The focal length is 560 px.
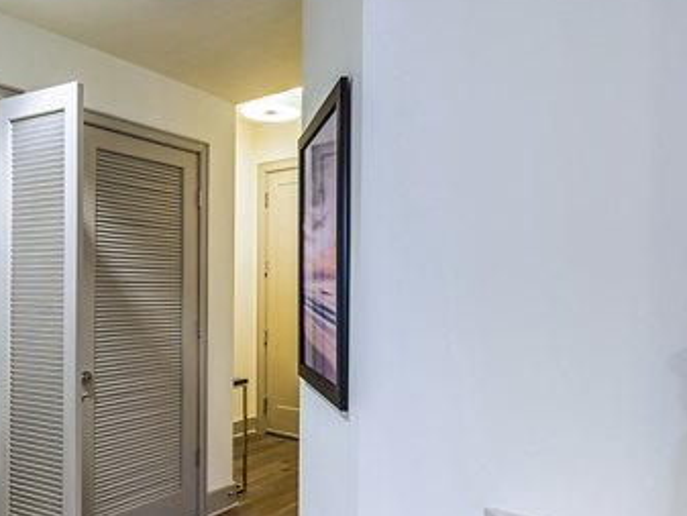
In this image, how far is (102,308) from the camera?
261 cm

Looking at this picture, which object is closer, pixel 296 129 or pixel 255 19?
pixel 255 19

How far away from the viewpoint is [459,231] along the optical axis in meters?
1.28

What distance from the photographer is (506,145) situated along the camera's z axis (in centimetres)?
125

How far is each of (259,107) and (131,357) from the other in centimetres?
230

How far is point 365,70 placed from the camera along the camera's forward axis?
1381 mm

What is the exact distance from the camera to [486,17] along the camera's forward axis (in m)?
1.30

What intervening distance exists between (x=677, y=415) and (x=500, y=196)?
1.69 ft

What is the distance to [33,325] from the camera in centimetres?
203

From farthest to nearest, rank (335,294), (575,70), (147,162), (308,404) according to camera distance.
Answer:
1. (147,162)
2. (308,404)
3. (335,294)
4. (575,70)

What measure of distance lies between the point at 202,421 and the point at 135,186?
54.3 inches

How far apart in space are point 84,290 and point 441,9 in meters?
1.98

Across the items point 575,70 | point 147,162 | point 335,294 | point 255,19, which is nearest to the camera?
point 575,70

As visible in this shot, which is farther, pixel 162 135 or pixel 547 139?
pixel 162 135

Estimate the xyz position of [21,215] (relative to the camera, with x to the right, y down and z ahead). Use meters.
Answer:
(-1.29, -0.18, 2.08)

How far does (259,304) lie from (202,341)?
6.33ft

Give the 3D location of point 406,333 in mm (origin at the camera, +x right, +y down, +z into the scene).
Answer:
(136, 177, 1307)

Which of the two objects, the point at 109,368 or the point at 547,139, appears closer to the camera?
the point at 547,139

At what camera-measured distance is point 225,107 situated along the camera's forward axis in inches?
132

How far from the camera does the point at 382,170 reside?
1.36m

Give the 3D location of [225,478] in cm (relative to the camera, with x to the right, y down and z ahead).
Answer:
(-73, 136, 325)

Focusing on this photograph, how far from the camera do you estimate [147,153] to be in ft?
9.41

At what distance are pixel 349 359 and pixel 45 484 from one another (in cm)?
141
